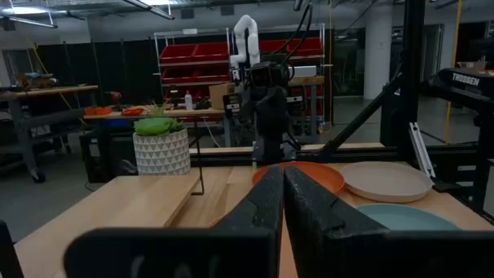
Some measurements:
**Question:** In camera terms, does the TCP go up or down to point at the blue plate located at (399, 217)?
**Answer:** Down.

**Question:** The blue plate located at (399, 217): how far in front of the fingers, along the direction the hand points?
**Answer:** 11 inches.

**Question:** How much do the fingers need to go left or right to get in line with the blue plate located at (399, 217)?
**Answer:** Right: 9 inches.

